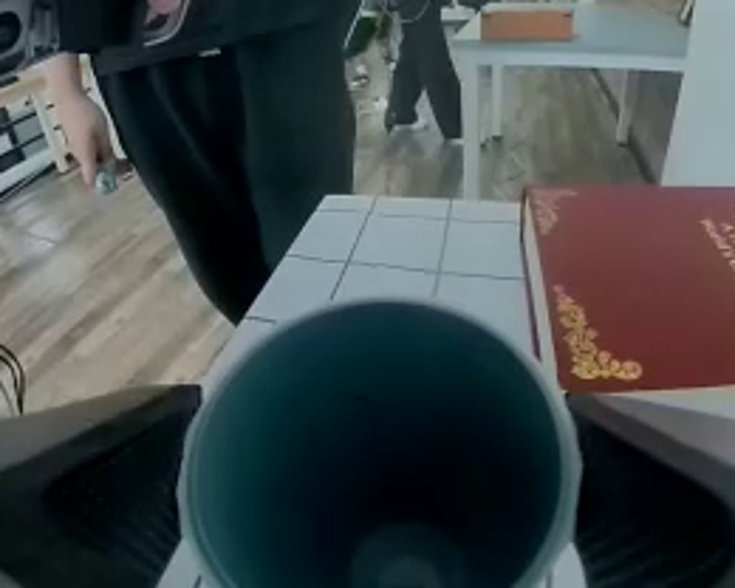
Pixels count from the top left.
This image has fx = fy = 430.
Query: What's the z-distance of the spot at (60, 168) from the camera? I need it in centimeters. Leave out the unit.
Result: 260.2
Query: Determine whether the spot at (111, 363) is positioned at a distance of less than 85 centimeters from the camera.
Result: No
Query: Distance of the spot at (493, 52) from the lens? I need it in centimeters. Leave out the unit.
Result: 98.6
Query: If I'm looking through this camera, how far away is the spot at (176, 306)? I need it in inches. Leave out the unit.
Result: 58.7
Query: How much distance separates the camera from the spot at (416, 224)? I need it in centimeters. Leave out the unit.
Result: 35.7
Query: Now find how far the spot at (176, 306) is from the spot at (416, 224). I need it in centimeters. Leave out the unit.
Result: 135.7
